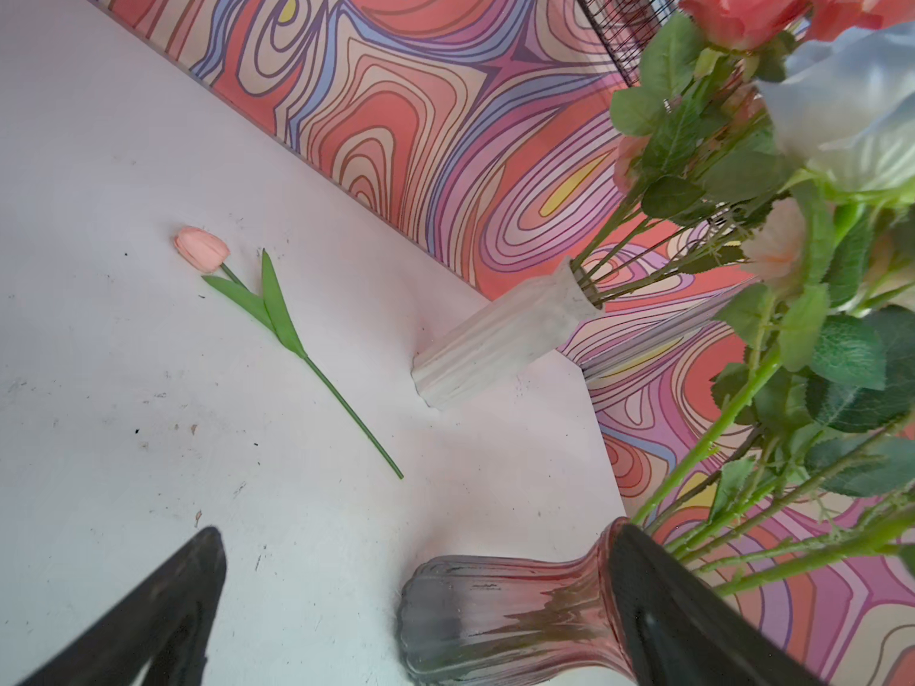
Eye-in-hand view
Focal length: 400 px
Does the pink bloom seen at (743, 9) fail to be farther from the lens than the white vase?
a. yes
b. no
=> a
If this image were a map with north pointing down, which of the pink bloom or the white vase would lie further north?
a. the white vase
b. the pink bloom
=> a
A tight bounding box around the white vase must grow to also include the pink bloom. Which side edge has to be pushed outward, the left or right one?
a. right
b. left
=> a
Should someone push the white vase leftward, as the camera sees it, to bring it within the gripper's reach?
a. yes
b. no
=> a
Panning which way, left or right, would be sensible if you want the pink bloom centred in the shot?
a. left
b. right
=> b
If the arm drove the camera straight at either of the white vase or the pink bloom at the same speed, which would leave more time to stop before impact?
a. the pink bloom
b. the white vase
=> b
